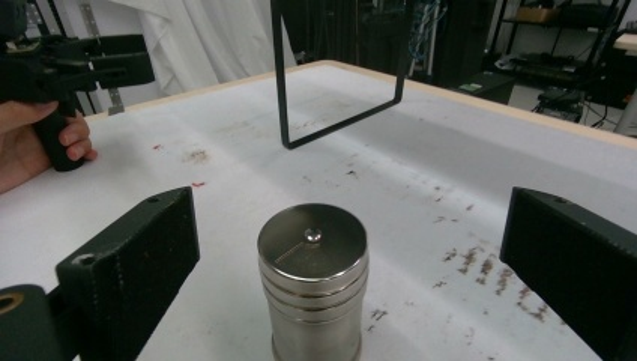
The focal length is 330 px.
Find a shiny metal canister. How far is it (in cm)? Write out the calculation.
Position in the image: (313, 239)
Endpoints: (263, 282), (365, 282)
Span in pixels = 365 − 263 = 102 px
Physical span ≈ 3.7 cm
Distance from the camera = focal length × physical span ÷ span in pixels = 330 × 3.7 ÷ 102 = 12.0 cm
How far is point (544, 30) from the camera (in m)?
2.658
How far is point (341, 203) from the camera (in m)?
0.261
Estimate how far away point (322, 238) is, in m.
0.119
